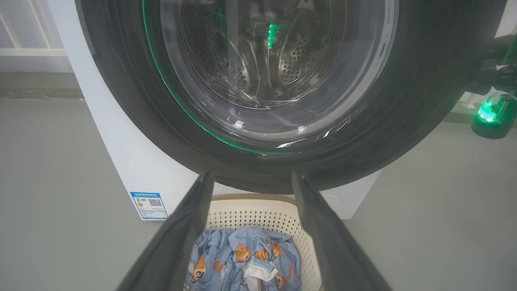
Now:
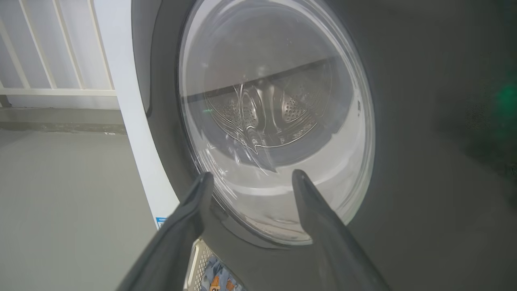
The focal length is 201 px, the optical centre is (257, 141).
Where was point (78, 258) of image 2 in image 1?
[47, 236]
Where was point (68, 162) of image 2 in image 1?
[38, 131]
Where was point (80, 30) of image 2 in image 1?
out of view
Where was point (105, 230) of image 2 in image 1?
[78, 206]
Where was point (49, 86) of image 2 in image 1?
[12, 45]
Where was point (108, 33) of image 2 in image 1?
out of view
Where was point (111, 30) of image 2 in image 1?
out of view
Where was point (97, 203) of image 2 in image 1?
[69, 175]
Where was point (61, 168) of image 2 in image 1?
[31, 138]
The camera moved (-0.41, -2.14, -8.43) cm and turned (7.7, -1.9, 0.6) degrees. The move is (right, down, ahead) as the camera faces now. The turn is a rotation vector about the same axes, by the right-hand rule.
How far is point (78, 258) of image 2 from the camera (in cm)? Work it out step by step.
In image 1: (47, 236)
Lens distortion: too large to triangulate
Estimated depth ≈ 52.9 cm
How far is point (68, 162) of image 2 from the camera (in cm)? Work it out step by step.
In image 1: (38, 131)
Lens distortion: too large to triangulate
Estimated depth ≈ 88.7 cm
